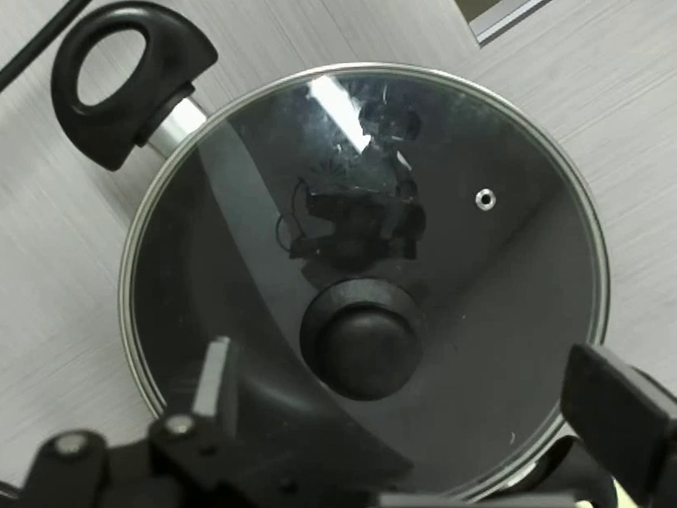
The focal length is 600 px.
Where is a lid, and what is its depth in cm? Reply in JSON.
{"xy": [366, 236], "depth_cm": 29.2}
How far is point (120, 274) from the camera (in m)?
0.321
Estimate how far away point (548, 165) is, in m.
0.275
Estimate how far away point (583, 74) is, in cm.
37.4
